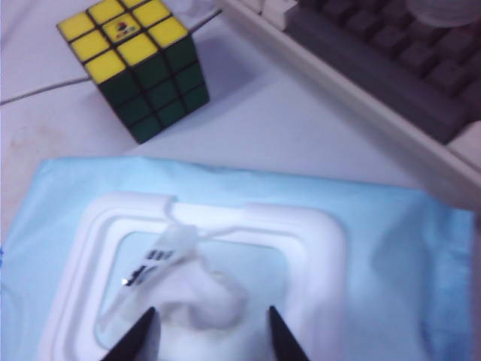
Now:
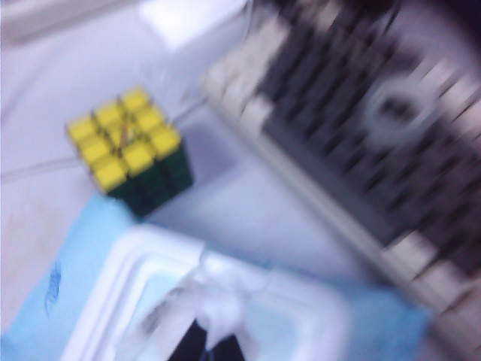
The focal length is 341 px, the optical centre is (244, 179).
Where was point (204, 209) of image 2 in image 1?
[221, 126]
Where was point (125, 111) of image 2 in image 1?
[125, 7]
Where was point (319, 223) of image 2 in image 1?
[356, 136]
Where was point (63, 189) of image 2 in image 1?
[66, 111]
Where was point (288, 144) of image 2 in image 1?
[317, 39]
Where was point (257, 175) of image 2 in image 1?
[281, 87]
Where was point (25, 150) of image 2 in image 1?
[26, 74]
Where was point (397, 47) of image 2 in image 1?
out of view
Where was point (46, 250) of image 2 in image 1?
hidden
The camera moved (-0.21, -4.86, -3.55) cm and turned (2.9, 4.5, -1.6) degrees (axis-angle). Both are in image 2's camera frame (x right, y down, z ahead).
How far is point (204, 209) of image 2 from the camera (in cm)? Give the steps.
In image 1: (221, 126)
Lens distortion: small
Without the rotation = (221, 126) rotated by (-2.9, -4.5, 1.6) degrees = (195, 142)
Parallax in y = 142 - 209 = -67 px
Pixels from centre = 142 - 179 = -37 px
Depth = (focal length × move down - pixels from centre × move ahead) / parallax = (341 × (-4.86) - (-37) × (-3.55)) / (-67) = (-1657.26 - 131.35) / (-67) = -1788.61 / (-67) = 26.7 cm
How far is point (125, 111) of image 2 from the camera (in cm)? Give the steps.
In image 1: (125, 7)
Lens distortion: small
Without the rotation = (125, 7) rotated by (-2.9, -4.5, 1.6) degrees = (102, 20)
Parallax in y = 20 - 111 = -91 px
Pixels from centre = 20 - 179 = -159 px
Depth = (focal length × move down - pixels from centre × move ahead) / parallax = (341 × (-4.86) - (-159) × (-3.55)) / (-91) = (-1657.26 - 564.45) / (-91) = -2221.71 / (-91) = 24.4 cm
